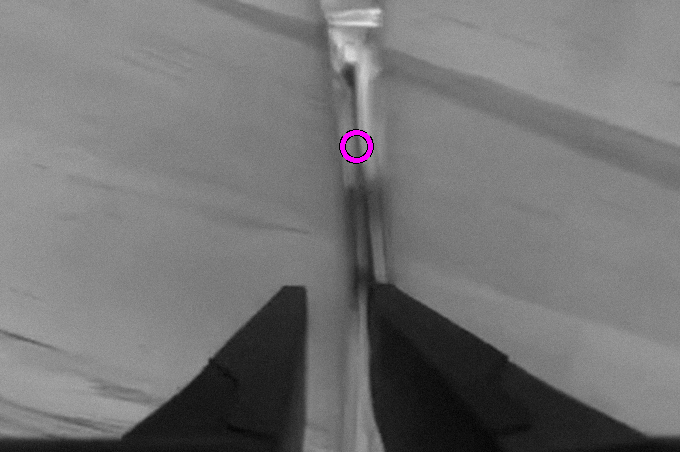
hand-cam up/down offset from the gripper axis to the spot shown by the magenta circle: 0.02 metres up.
